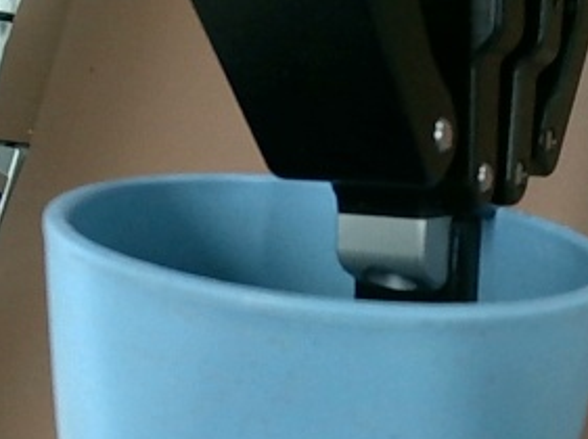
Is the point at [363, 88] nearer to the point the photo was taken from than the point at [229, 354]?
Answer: No.
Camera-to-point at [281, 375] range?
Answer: 3.5 inches from the camera.
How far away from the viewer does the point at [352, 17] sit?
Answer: The camera is 4.5 inches from the point at [352, 17].
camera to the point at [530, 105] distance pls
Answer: It's roughly 5.7 inches from the lens.
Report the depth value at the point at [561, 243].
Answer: 5.0 inches from the camera.
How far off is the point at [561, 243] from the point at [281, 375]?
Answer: I get 2.3 inches.
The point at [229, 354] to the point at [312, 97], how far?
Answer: I'd say 2.0 inches.
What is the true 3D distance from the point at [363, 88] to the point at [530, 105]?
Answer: They're about 1.6 inches apart.
